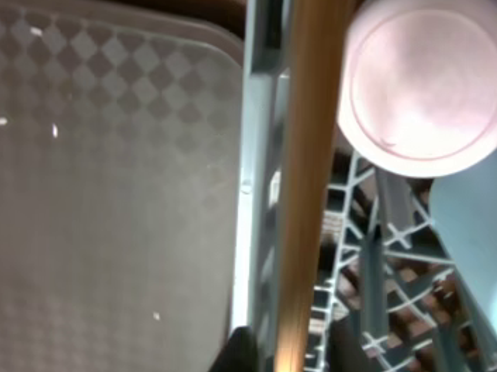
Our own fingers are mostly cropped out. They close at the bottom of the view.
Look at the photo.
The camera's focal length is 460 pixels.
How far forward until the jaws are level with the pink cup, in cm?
Around 6.2 cm forward.
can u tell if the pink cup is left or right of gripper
For the pink cup, it's right.
